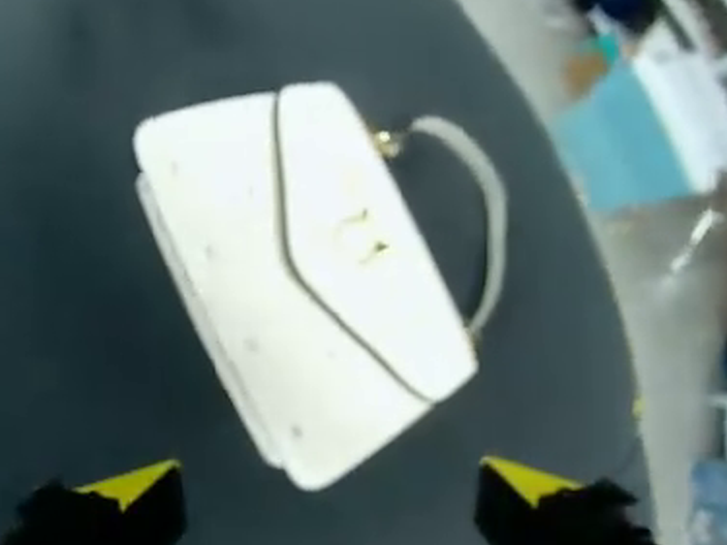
**I need to know if point (557, 367) is closer than 30 inches to the camera.**
yes

**Work out how far the bag located at (309, 268) is from the camera's viewpoint. Use inches. Reply in plain English.**
Measured from the camera, the bag located at (309, 268) is 7.7 inches away.

**How far off is point (460, 198) from whoever took this picture, in inches? Reply in plain English.**
The distance from the camera to point (460, 198) is 12.6 inches.

**Farther one, point (221, 324) or point (268, 121)? Reply in plain English.**
Ranking point (221, 324) and point (268, 121) by depth, the farther comes out as point (268, 121).

**i need the depth for point (218, 375)
Use inches. Reply in plain English.**
Along the camera's viewing axis, point (218, 375) is 8.8 inches out.

**Give an estimate of the distance between point (218, 375) and the bag located at (309, 268). Use inches. Reply in plain English.**
The segment joining point (218, 375) and the bag located at (309, 268) has a length of 3.5 inches.

**I'm trying to figure out if point (254, 350) or point (514, 410) is closer to the camera. Which? Reply in plain English.**
Between point (254, 350) and point (514, 410), the one that comes first in depth is point (254, 350).

